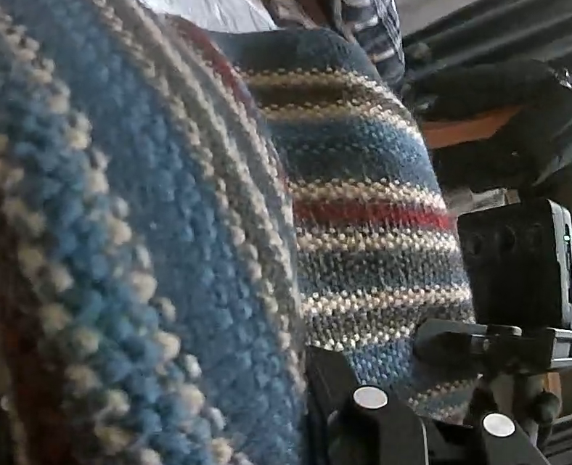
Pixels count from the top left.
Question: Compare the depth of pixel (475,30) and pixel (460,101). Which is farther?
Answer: pixel (475,30)

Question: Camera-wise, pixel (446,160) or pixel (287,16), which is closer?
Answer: pixel (287,16)

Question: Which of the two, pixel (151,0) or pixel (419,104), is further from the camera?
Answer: pixel (419,104)

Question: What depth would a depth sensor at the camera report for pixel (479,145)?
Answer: 194 cm

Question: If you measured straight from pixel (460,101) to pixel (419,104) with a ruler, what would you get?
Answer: 49 cm

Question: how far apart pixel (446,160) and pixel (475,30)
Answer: 99 cm

